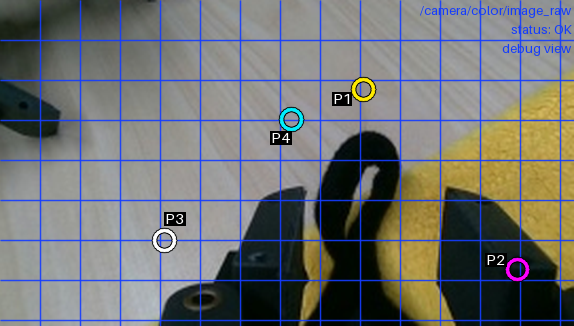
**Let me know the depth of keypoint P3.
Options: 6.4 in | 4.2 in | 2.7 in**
6.4 in

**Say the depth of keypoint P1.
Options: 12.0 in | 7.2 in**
7.2 in

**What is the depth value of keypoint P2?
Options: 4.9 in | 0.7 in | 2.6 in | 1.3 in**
2.6 in

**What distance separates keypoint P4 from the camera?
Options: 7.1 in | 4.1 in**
7.1 in

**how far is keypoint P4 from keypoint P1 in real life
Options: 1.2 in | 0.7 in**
1.2 in

